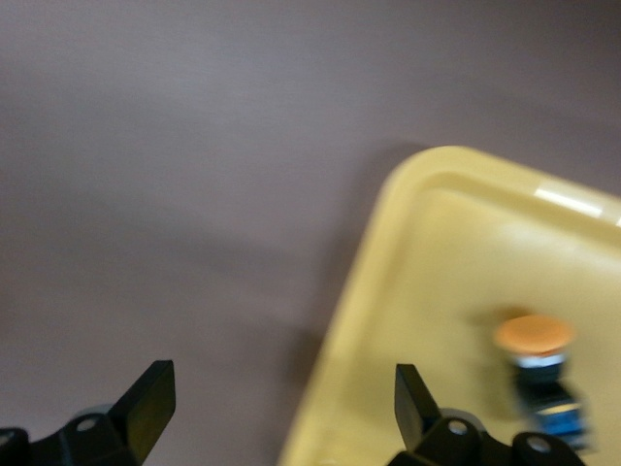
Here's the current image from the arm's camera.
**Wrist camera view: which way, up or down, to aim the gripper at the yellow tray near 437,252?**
Up.

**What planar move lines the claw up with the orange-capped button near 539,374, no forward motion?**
Right: 14.4 cm, down: 2.8 cm.

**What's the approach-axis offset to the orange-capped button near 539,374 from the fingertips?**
Around 5.0 cm.

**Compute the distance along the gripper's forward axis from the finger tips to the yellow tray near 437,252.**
Around 8.3 cm.

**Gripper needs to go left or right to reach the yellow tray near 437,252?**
Right.

